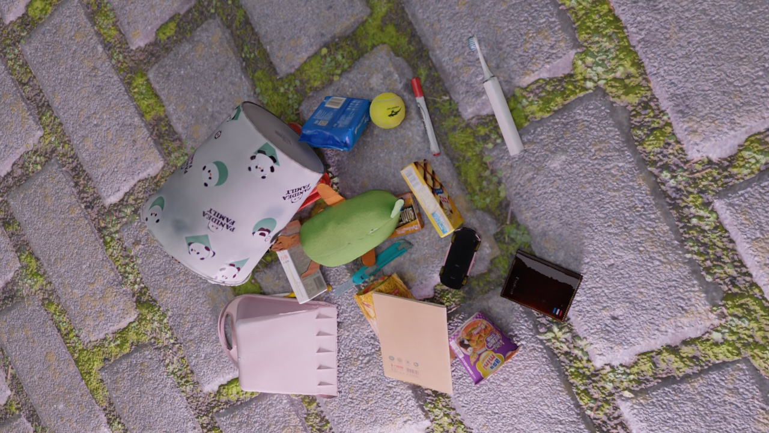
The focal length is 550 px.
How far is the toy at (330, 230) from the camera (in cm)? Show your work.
Opposite edges: (372, 190), (304, 277)
Actual size parallel to the image plane ~ 20.2 cm
Size in the image = sqrt((372 - 304)**2 + (277 - 190)**2) = 110 px
Depth = focal length * actual size / size in the image = 550 * 20.2 / 110 = 101.0 cm
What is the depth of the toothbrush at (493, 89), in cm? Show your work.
Opposite edges: (472, 35), (517, 155)
Actual size parallel to the image plane ~ 22.1 cm
Size in the image = sqrt((517 - 472)**2 + (155 - 35)**2) = 128 px
Depth = focal length * actual size / size in the image = 550 * 22.1 / 128 = 95.0 cm
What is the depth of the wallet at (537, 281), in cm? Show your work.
Opposite edges: (508, 272), (573, 298)
Actual size parallel to the image plane ~ 12.7 cm
Size in the image = sqrt((573 - 508)**2 + (298 - 272)**2) = 70 px
Depth = focal length * actual size / size in the image = 550 * 12.7 / 70 = 99.8 cm
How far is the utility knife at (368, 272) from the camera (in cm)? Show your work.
Opposite edges: (333, 294), (409, 241)
Actual size parallel to the image plane ~ 18.4 cm
Size in the image = sqrt((409 - 333)**2 + (294 - 241)**2) = 93 px
Depth = focal length * actual size / size in the image = 550 * 18.4 / 93 = 108.8 cm
